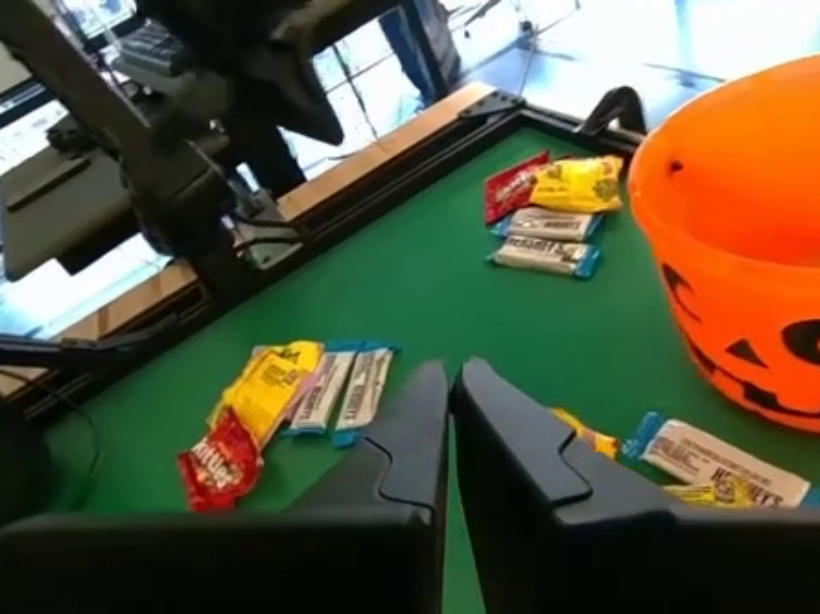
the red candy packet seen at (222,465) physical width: 6.2 cm
